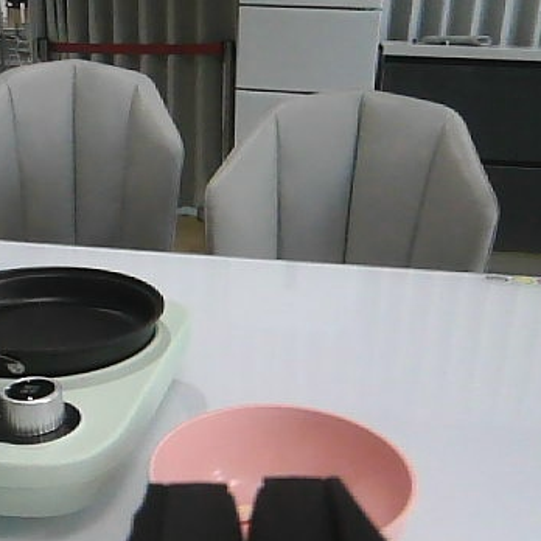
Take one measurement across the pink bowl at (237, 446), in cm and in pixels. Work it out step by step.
Actual size ~ 13.1 cm
Edges: (153, 459), (413, 472)
Apparent size = sqrt((413 - 153)**2 + (472 - 459)**2) = 260 px
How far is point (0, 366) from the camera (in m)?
0.46
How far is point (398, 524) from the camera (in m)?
0.34
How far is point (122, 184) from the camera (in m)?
1.78
